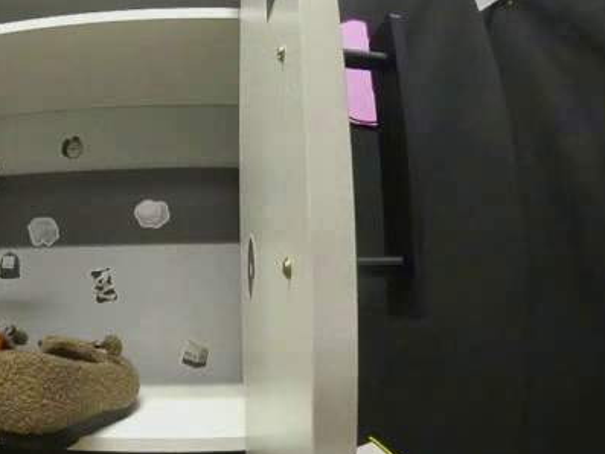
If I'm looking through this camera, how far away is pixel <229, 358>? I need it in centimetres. Pixel <229, 358> sits about 67.9cm away.
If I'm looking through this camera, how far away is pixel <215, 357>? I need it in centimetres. Pixel <215, 357> sits about 67.5cm away.
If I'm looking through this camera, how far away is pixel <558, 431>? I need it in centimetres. Pixel <558, 431> sits about 78.9cm away.
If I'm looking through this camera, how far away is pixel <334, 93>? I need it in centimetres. Pixel <334, 93> sits about 15.6cm away.
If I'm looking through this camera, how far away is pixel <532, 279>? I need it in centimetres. Pixel <532, 279> sits about 95.2cm away.
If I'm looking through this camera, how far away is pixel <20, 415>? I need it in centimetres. Pixel <20, 415> sits about 29.2cm away.
